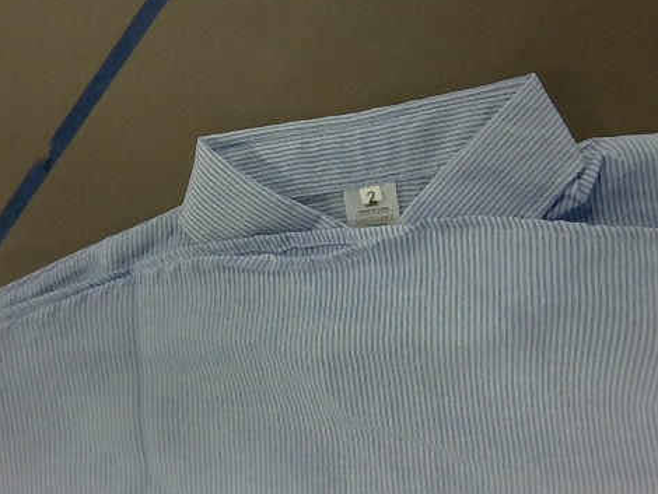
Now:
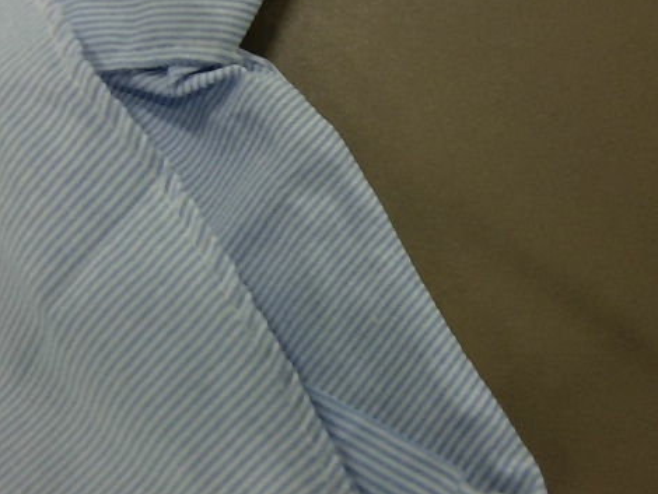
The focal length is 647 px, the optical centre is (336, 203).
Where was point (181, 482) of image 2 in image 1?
out of view
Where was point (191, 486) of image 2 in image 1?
out of view
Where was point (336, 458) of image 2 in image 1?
out of view
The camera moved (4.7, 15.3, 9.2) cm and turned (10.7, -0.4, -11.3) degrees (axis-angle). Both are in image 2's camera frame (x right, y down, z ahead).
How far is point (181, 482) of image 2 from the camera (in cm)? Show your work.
Match in image 1: out of view, so can't triangulate
Depth ≈ 15.5 cm
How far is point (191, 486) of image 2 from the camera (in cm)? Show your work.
Match in image 1: out of view, so can't triangulate
Depth ≈ 15.4 cm
